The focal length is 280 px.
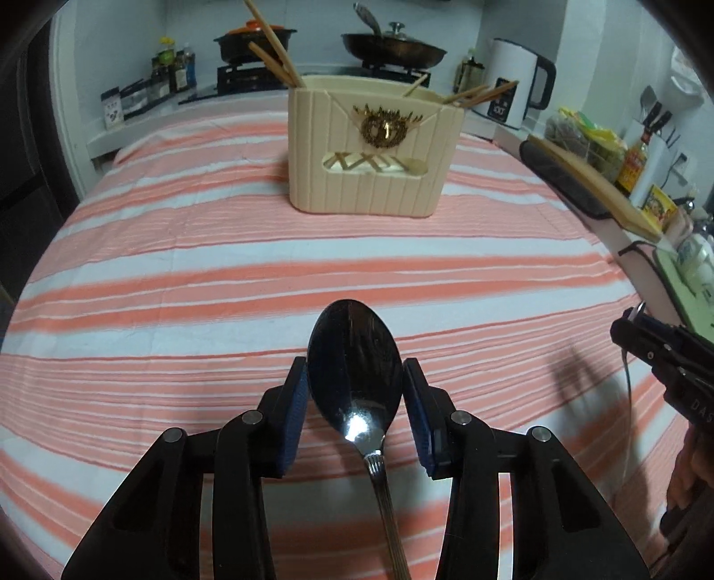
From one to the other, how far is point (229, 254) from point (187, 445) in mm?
184

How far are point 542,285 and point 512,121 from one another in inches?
21.77

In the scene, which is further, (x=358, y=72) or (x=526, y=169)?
(x=358, y=72)

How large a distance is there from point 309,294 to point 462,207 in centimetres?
22.2

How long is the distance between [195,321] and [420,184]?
0.759ft

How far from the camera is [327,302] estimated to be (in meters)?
0.198

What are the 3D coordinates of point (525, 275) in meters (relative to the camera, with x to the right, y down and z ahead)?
(0.176, -0.021, 0.244)

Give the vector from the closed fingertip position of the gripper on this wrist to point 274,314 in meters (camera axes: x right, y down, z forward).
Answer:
(-0.055, -0.021, 0.057)

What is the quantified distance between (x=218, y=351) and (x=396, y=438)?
123 mm

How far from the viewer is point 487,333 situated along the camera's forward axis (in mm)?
194

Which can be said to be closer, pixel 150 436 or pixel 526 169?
pixel 150 436

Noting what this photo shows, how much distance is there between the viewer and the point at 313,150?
21.4cm

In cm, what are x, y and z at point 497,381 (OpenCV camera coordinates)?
(10.2, 6.1, 17.0)

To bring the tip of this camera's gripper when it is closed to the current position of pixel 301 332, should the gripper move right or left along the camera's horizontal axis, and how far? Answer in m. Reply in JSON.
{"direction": "left", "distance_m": 0.035}

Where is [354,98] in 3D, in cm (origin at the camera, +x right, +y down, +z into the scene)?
(0.0, -15.5, 17.8)

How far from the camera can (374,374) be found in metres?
0.102

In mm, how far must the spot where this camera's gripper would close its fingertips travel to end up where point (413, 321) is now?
80

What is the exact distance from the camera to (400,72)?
24.35 inches

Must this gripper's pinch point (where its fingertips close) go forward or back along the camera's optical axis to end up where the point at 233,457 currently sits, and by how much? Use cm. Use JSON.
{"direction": "back", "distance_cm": 7.3}

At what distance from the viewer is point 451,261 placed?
24.3cm

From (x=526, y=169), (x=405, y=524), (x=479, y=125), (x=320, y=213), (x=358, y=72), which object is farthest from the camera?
(x=358, y=72)

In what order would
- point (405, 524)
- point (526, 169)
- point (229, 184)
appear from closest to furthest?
point (405, 524), point (229, 184), point (526, 169)

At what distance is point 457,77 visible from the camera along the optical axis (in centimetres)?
84.1

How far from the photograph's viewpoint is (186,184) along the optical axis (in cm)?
28.8

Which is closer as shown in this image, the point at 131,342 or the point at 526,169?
the point at 131,342

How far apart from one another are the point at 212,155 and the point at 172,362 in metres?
0.341

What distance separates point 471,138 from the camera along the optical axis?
1.717ft
